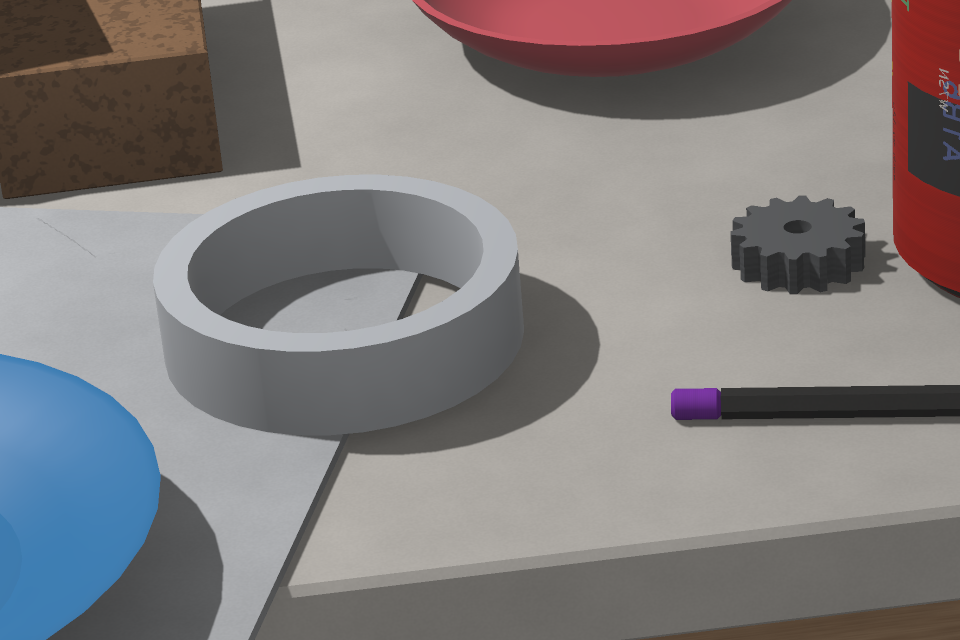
Which of these two is further from the camera: the spot at (482, 317), the spot at (185, 112)?
spot at (185, 112)
the spot at (129, 107) further from lens than the spot at (287, 402)
Write 1 for yes and 0 for no.
1
Estimate depth: the spot at (217, 226). Measure in centimetres. Number only.
77.3
